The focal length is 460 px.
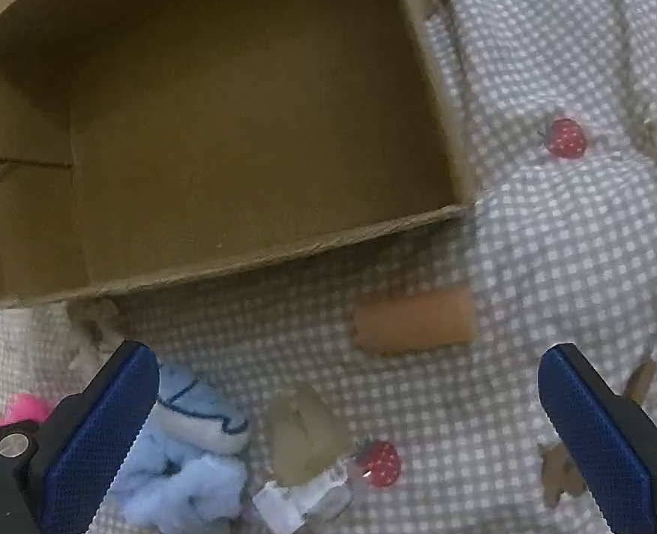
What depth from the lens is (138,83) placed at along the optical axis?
0.952ft

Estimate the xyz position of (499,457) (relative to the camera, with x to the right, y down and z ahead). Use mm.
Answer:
(70, 82, 173)

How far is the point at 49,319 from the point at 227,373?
0.17m

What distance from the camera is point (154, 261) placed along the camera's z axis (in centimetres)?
28.9

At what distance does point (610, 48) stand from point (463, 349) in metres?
0.18

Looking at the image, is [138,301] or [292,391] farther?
[138,301]

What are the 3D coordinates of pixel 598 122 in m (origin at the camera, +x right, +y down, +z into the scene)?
(0.139, -0.071, 0.199)

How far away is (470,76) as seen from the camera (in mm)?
225

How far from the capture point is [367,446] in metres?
0.20

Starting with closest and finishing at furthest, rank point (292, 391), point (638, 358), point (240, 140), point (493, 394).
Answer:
point (638, 358) < point (493, 394) < point (292, 391) < point (240, 140)

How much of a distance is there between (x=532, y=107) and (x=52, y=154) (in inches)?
12.92

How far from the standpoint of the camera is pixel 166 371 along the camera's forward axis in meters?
0.23

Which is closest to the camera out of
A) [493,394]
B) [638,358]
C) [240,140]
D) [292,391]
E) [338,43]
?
[638,358]

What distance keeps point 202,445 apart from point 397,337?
110mm

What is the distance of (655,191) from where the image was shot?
0.543 feet

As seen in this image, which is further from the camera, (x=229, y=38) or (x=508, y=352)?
(x=229, y=38)

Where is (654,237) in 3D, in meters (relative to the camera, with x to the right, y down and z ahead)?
(0.137, -0.009, 0.159)

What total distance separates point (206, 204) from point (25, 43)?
0.18 meters

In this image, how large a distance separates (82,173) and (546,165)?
31.8 cm

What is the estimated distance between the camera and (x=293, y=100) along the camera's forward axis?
25.4 cm

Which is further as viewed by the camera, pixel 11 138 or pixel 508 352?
pixel 11 138

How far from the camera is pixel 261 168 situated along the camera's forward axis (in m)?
0.26

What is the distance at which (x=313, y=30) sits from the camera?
0.25 m
